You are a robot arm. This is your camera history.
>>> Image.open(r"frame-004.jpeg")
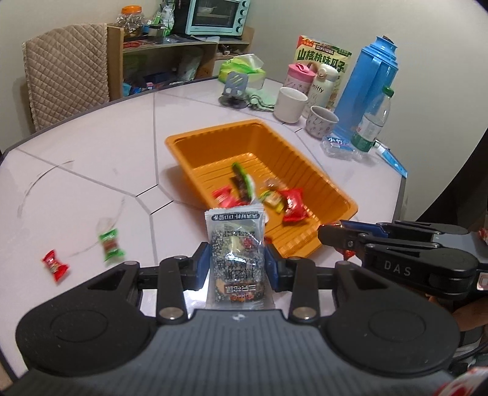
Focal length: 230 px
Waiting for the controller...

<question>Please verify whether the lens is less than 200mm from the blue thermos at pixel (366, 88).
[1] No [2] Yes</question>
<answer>1</answer>
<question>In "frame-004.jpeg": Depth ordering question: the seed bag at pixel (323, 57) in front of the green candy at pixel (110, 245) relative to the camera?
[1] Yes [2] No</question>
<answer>2</answer>
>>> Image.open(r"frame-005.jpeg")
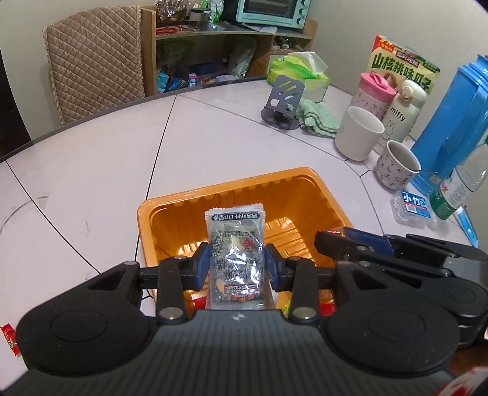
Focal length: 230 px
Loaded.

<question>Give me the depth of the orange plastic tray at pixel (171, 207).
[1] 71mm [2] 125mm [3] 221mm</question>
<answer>3</answer>
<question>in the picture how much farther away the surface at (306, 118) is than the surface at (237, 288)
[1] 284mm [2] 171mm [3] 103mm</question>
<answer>1</answer>
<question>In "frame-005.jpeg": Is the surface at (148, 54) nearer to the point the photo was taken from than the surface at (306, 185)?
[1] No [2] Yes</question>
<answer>1</answer>
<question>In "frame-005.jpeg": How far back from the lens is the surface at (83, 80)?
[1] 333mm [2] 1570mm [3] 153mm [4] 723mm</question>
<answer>4</answer>
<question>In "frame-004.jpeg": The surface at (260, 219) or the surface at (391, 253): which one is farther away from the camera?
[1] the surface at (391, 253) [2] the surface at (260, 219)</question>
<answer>2</answer>
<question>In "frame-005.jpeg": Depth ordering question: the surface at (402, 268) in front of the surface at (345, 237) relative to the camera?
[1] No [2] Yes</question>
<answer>2</answer>
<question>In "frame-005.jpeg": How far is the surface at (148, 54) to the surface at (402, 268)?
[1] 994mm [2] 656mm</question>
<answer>1</answer>
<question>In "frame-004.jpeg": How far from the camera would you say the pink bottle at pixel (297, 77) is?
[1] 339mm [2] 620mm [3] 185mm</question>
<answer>2</answer>
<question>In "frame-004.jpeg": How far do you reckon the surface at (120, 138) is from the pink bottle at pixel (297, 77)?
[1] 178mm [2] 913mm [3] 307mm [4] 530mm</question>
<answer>4</answer>
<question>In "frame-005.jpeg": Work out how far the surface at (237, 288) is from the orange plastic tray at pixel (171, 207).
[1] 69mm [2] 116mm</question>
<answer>2</answer>
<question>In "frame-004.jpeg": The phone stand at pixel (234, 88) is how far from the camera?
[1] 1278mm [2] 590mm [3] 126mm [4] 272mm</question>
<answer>2</answer>
